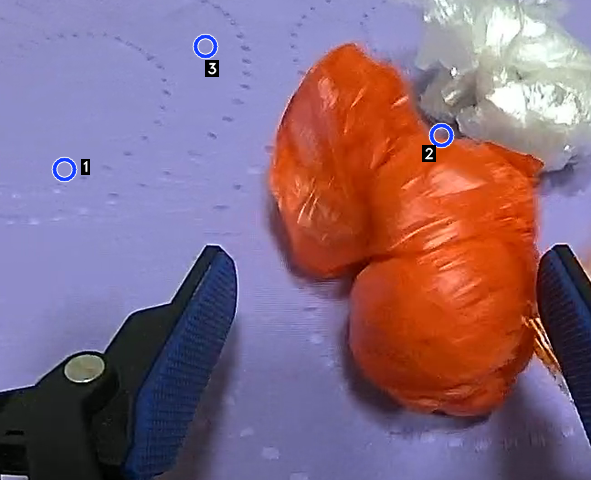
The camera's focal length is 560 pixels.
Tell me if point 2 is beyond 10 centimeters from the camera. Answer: Yes
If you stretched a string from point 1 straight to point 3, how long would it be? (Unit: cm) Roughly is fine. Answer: Roughly 8 centimeters
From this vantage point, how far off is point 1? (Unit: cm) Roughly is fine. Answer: Roughly 18 centimeters
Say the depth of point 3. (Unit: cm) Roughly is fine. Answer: Roughly 21 centimeters
